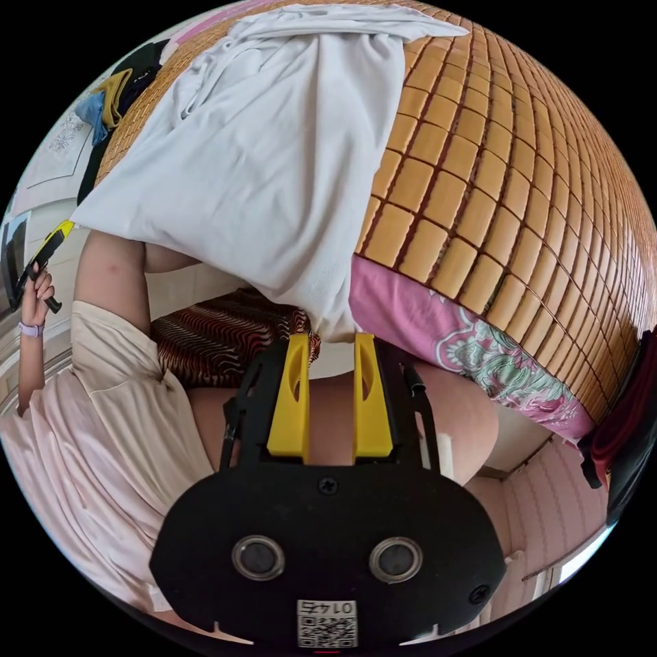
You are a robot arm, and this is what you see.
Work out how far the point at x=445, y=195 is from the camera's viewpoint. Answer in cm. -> 10.3 centimeters
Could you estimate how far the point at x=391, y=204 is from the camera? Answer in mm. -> 118 millimeters
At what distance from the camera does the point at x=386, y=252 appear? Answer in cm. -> 13.0 centimeters
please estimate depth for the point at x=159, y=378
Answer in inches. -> 9.8 inches
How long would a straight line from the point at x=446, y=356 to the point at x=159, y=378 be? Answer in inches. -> 16.5 inches
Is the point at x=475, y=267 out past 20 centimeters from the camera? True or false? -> false
